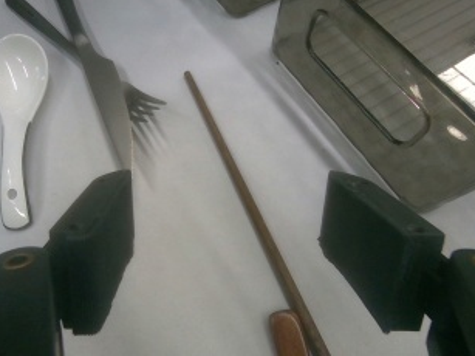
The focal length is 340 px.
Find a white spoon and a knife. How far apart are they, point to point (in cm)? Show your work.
White spoon: at (16, 68), depth ≈ 23.0 cm
Knife: at (101, 73), depth ≈ 23.2 cm
Gap across the image ≈ 5.8 cm
Depth gap = 23.2 - 23.0 = 0.2 cm
Straight-line distance = √(gap across the image² + depth gap²) = √(5.8² + 0.2²) = 5.8 cm
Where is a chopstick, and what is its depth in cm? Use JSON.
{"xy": [262, 232], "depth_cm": 19.1}
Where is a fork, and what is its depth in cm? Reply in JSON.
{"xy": [141, 102], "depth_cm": 23.0}
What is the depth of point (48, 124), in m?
0.23
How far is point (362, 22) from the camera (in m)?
0.15
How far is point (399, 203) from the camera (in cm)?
8.0
